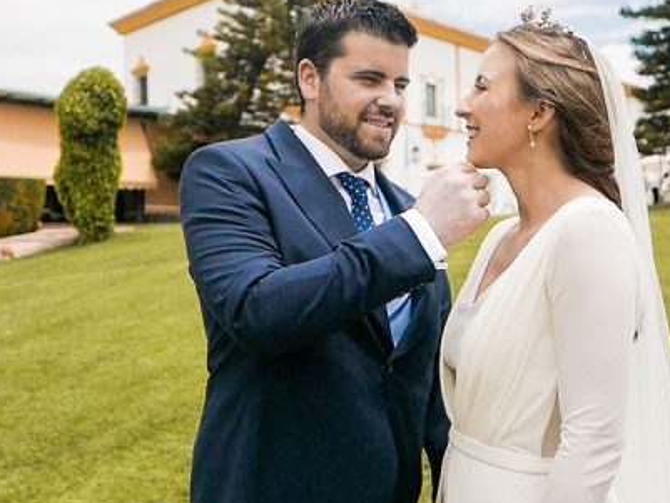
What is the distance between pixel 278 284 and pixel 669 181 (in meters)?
31.2

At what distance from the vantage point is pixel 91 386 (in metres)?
6.03

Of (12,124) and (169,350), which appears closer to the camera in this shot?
(169,350)

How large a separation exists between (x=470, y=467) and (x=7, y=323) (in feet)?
26.1

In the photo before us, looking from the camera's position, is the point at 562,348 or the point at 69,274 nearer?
the point at 562,348

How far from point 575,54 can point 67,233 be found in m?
16.5

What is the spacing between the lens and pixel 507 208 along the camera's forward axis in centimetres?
2041

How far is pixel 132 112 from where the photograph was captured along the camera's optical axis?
23896mm

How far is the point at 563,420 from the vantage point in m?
1.60

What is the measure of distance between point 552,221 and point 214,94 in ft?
71.5

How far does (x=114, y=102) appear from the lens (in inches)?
610

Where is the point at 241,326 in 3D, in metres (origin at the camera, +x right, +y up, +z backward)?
(-0.18, -0.14, -1.49)

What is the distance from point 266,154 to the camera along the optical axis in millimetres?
1833

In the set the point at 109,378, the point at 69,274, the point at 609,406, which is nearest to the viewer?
the point at 609,406

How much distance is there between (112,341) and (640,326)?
6.16 metres

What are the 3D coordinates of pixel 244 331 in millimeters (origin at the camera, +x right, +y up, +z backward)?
(-174, -154, -1493)

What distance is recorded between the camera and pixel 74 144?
1557cm

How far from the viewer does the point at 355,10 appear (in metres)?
1.90

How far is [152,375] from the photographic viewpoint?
19.9ft

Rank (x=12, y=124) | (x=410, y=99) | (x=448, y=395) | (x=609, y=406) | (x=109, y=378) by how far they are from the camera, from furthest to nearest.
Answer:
1. (x=410, y=99)
2. (x=12, y=124)
3. (x=109, y=378)
4. (x=448, y=395)
5. (x=609, y=406)

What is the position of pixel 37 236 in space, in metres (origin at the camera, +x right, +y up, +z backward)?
(-6.57, 0.34, -17.05)

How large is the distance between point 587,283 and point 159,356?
5355mm

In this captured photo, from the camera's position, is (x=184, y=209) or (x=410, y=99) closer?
(x=184, y=209)
